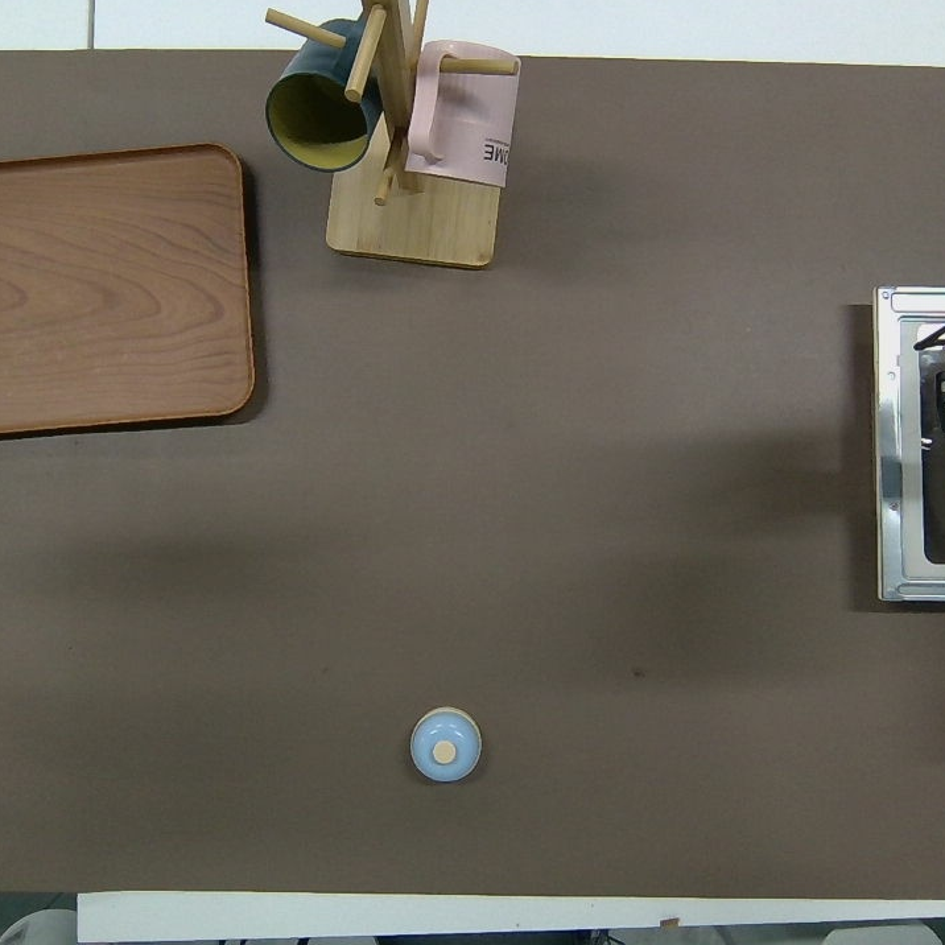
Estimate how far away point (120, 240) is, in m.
0.865
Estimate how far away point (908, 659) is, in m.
0.840
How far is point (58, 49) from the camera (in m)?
0.885
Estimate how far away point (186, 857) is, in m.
0.818
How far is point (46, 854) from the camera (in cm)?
81.2
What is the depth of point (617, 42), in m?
0.888
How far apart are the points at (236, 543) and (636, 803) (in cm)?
44.0
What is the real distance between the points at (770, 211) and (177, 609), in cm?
68.1
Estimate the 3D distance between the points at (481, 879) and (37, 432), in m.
0.582
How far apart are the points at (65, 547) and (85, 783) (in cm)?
21.4
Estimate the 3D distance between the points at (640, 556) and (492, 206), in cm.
36.2
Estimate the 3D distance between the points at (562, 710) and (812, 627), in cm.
24.6
